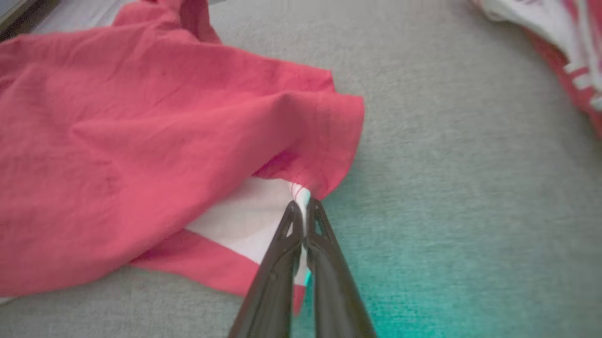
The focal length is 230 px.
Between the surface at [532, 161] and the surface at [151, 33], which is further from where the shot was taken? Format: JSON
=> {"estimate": "surface at [151, 33]"}
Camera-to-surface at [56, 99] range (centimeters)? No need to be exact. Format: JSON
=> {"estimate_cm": 14}
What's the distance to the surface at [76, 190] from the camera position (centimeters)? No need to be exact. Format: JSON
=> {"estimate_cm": 12}
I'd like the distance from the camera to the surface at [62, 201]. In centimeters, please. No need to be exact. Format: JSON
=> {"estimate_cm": 11}
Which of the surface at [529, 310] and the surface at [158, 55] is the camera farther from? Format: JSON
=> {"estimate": "surface at [158, 55]"}
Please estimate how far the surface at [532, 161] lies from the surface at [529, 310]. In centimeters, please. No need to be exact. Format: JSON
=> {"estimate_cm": 7}
